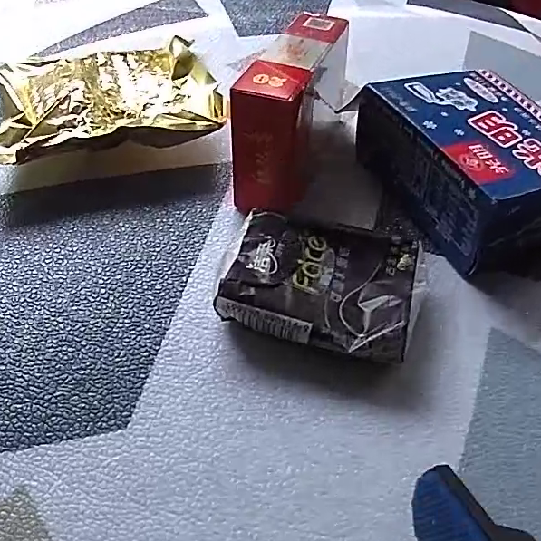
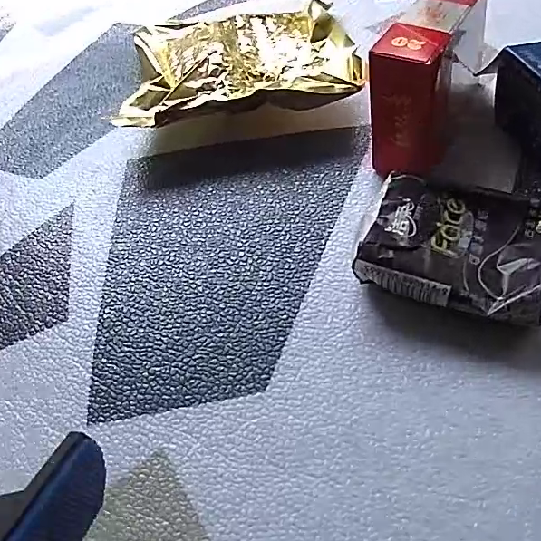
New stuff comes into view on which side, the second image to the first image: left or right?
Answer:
right
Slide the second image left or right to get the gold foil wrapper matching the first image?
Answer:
left
